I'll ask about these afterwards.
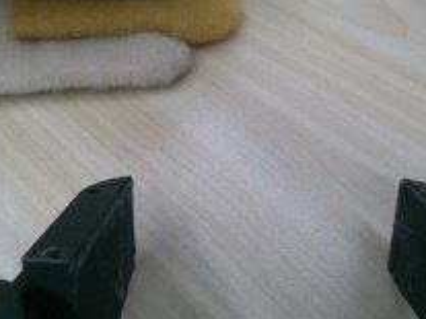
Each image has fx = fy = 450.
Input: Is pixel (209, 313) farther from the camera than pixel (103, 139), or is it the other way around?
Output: Checking pixel (209, 313) against pixel (103, 139), the farther from the camera turns out to be pixel (103, 139).
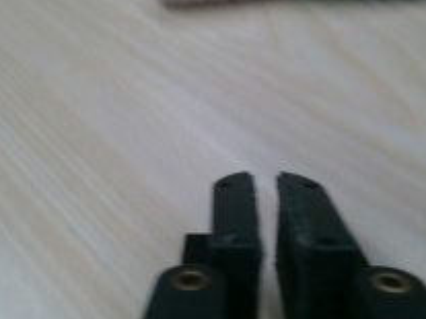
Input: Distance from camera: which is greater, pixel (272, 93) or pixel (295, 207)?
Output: Of pixel (272, 93) and pixel (295, 207), the one farther from the camera is pixel (272, 93).
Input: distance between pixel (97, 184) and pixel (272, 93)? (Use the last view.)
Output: Measured point to point, pixel (97, 184) and pixel (272, 93) are 6.6 cm apart.
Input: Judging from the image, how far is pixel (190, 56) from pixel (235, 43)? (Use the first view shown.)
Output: The direct distance between pixel (190, 56) and pixel (235, 43) works out to 1.5 cm.
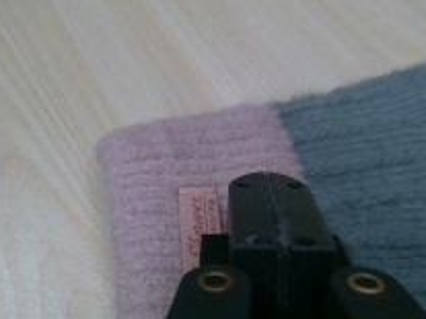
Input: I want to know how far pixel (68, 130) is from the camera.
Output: From the lens, pixel (68, 130) is about 14.6 cm away.
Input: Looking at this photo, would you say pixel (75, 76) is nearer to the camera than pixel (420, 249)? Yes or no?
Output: no
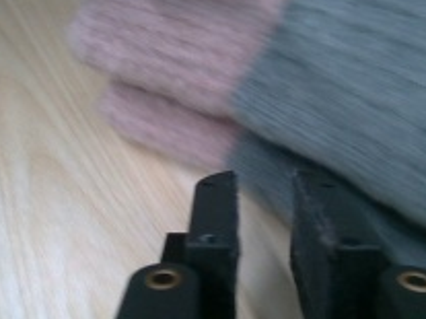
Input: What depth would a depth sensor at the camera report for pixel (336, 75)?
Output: The camera depth at pixel (336, 75) is 12.0 cm.
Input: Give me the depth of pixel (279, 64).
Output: Measured from the camera, pixel (279, 64) is 12.3 cm away.
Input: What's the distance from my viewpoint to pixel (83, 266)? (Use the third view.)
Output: Looking through the camera, pixel (83, 266) is about 12.5 cm away.
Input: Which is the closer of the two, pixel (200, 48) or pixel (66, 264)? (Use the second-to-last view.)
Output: Weighing pixel (200, 48) against pixel (66, 264) for camera distance, the nearer is pixel (66, 264).
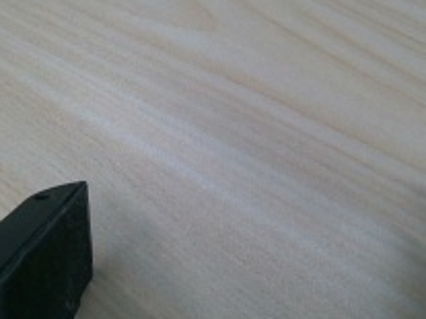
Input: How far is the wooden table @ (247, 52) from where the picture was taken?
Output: Relative to the camera, the wooden table @ (247, 52) sits at a depth of 13.7 cm.
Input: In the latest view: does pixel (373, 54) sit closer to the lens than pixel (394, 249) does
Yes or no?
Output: no
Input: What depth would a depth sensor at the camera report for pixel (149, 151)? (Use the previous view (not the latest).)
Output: The z-distance from the camera to pixel (149, 151) is 14.4 cm.
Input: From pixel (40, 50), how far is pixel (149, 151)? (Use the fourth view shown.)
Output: Taking depth into account, pixel (40, 50) and pixel (149, 151) are 6.8 cm apart.
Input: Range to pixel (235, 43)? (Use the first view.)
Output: The range from the camera to pixel (235, 43) is 14.0 cm.
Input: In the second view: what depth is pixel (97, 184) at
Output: The estimated depth of pixel (97, 184) from the camera is 14.0 cm.
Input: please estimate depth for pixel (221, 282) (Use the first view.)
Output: From the lens, pixel (221, 282) is about 10.6 cm away.
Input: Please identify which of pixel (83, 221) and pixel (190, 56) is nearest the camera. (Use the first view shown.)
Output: Pixel (83, 221) and pixel (190, 56) differ in depth, and the closer of them is pixel (83, 221).
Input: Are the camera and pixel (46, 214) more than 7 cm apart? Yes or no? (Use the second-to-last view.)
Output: yes
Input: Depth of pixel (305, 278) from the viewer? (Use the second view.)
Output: The distance from the camera to pixel (305, 278) is 7.2 cm.
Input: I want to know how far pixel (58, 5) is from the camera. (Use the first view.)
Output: The distance between the lens and pixel (58, 5) is 13.4 cm.
